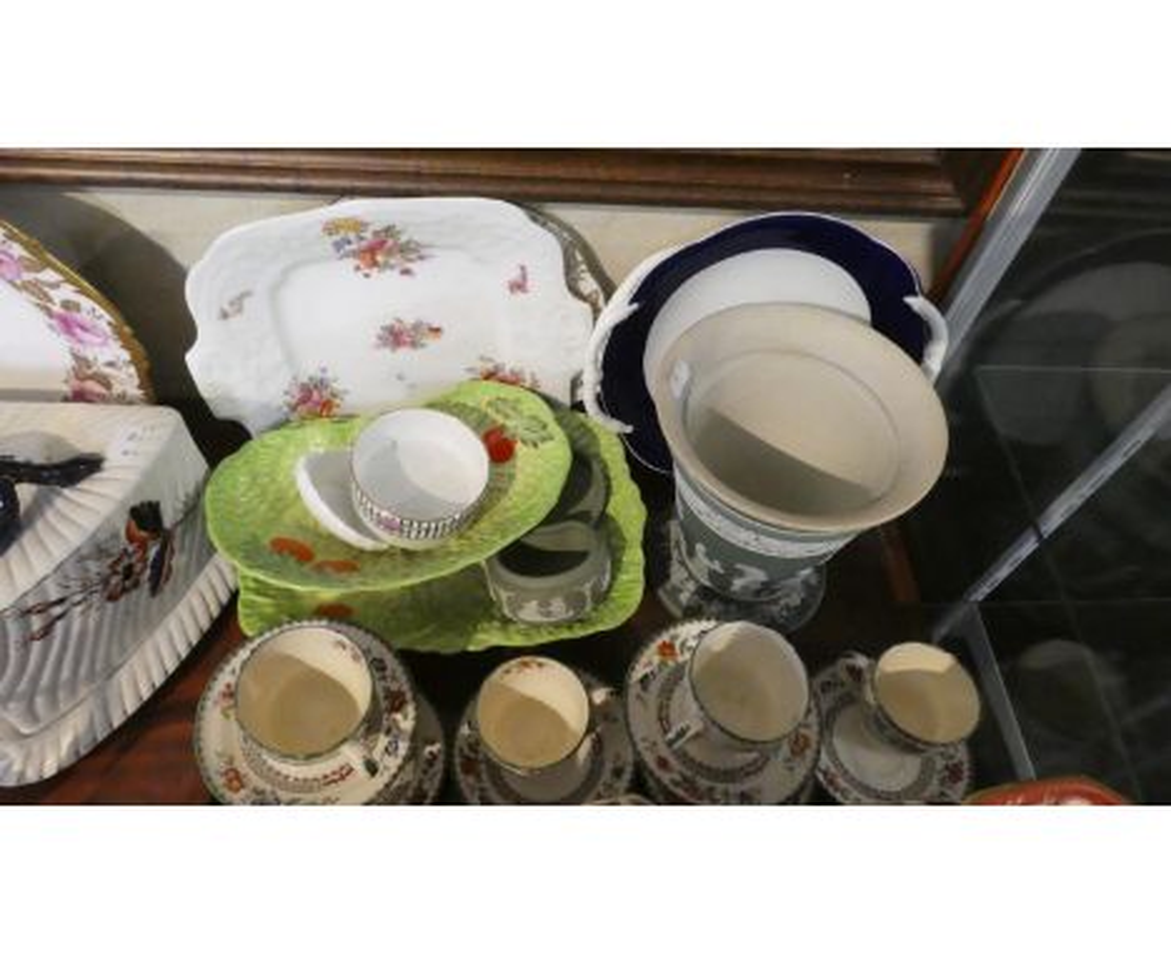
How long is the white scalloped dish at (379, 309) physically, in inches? 9.4 inches
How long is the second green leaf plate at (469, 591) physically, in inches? 10.2 inches
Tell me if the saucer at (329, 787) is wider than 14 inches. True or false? false
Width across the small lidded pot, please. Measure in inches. 3.0 inches
